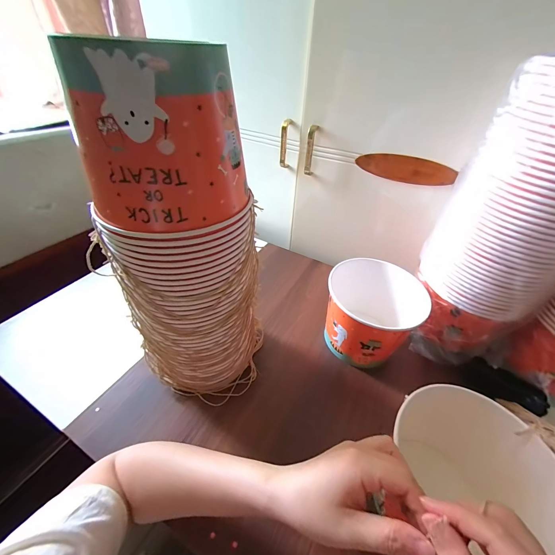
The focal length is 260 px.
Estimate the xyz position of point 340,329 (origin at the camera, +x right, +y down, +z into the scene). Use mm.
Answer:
(105, 86, 434)

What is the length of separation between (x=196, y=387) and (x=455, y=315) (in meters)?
0.431

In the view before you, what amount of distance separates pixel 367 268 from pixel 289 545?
1.332ft

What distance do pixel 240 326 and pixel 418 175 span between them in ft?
1.489

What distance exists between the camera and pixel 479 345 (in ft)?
1.530

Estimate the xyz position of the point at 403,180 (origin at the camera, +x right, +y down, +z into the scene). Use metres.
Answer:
(0.262, -0.202, 0.544)

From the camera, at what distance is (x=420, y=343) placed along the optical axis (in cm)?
50.2

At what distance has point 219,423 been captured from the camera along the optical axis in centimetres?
39.3

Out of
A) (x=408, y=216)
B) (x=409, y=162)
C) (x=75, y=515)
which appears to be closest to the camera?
(x=75, y=515)

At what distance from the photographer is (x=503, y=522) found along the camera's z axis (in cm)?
16.3

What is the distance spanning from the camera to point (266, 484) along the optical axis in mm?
218

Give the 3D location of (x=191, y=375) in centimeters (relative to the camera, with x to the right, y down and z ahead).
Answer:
(-13.0, 14.9, 39.6)

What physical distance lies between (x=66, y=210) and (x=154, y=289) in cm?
75.1

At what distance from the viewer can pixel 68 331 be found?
785 millimetres

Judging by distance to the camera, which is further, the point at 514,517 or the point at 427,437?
the point at 427,437

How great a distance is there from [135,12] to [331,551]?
4.712ft

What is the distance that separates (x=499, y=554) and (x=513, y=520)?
2.6 centimetres

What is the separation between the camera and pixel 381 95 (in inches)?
34.61

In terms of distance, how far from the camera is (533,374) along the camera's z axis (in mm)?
433

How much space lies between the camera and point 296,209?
2.314 feet

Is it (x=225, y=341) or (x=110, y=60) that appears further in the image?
(x=225, y=341)

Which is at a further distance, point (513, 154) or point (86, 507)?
point (513, 154)

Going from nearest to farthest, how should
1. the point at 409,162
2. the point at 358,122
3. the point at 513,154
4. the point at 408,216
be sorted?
the point at 513,154
the point at 409,162
the point at 408,216
the point at 358,122
